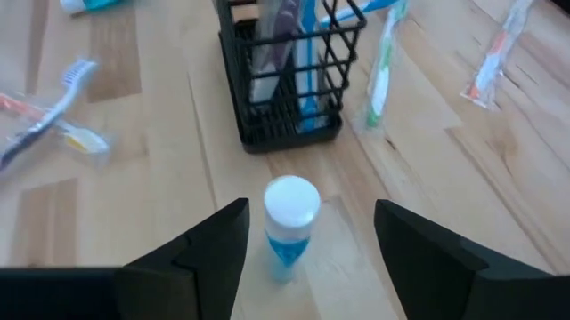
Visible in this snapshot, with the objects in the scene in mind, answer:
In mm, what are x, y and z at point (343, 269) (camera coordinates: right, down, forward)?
(37, 70, 185)

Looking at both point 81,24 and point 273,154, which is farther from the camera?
point 81,24

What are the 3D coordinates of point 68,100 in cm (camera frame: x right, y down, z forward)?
(-17.8, -5.0, 23.4)

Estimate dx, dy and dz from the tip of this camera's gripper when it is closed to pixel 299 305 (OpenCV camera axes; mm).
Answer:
(-2, 69, 65)

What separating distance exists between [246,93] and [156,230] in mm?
110

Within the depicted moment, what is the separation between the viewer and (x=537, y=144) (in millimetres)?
241

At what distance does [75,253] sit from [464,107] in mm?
327

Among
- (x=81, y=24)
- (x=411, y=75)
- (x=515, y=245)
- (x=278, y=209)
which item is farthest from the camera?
(x=81, y=24)

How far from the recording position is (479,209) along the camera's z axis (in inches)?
8.24

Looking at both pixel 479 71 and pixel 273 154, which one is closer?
pixel 273 154

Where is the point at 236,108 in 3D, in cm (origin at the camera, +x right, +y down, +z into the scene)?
(-4.0, -4.3, 23.7)

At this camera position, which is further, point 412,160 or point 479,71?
point 479,71

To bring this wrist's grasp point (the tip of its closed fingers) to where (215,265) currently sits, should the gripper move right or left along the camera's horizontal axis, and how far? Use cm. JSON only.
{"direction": "left", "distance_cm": 2.7}

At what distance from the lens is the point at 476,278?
2.19 inches

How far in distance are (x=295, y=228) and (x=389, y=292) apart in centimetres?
10.9

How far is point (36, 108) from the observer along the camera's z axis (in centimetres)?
24.4

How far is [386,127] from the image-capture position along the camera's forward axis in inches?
9.69

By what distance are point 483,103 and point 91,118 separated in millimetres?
347

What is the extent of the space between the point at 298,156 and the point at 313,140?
0.056ft

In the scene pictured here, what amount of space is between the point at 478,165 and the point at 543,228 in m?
0.059

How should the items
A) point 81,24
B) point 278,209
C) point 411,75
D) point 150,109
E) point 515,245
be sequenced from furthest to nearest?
point 81,24 → point 411,75 → point 150,109 → point 515,245 → point 278,209

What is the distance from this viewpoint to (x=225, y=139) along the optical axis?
0.236 meters

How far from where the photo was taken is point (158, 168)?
0.220m

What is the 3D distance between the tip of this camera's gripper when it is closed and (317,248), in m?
0.092

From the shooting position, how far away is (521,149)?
0.238 m

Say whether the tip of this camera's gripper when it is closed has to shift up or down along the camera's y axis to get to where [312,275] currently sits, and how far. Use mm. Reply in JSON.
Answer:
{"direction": "down", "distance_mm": 54}

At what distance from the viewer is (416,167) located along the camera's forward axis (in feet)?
0.743
